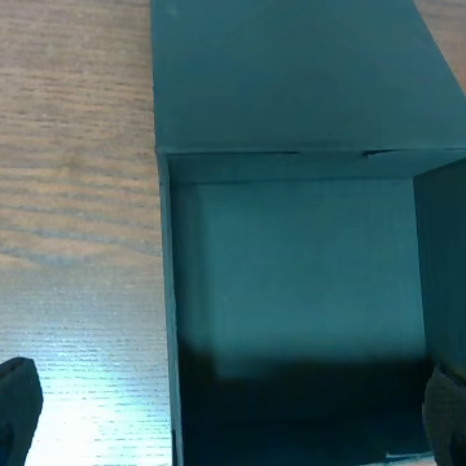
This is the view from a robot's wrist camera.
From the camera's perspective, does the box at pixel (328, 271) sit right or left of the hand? right
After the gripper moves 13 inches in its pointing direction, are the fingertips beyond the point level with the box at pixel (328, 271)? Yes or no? yes
